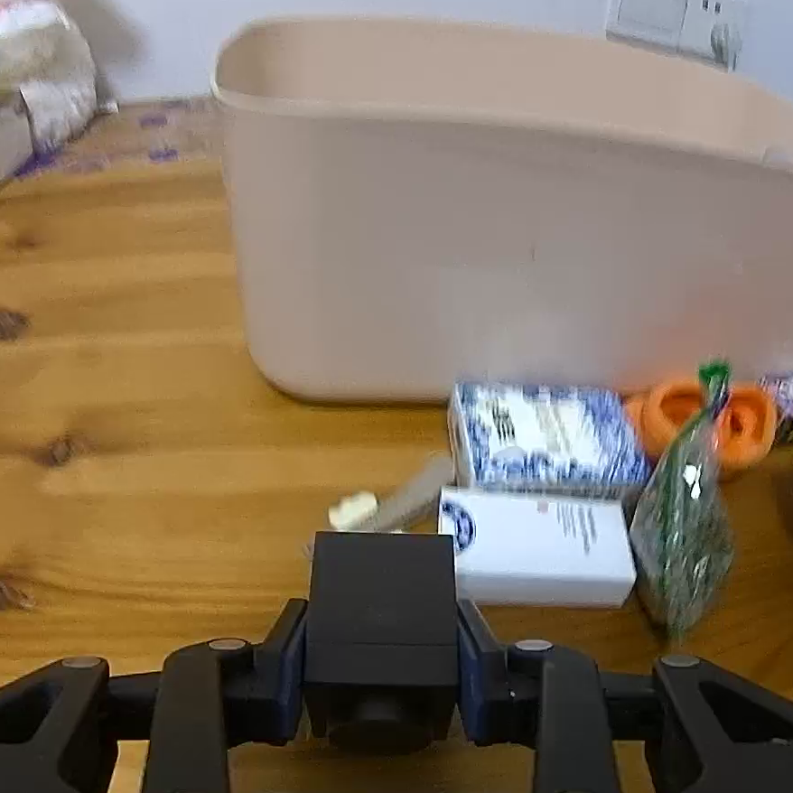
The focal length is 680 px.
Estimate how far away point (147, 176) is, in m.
0.422
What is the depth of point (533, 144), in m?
0.170
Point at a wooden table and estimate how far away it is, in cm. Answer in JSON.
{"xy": [21, 425], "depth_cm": 24.0}
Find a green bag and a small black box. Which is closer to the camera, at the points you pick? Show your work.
Green bag: pixel (685, 534), depth ≈ 17.7 cm
Small black box: pixel (382, 579), depth ≈ 14.5 cm
Compare the depths: 14.5 < 17.7
Closer: small black box
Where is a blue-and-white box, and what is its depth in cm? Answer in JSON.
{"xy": [549, 434], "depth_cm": 22.0}
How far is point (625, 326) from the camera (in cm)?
22.5
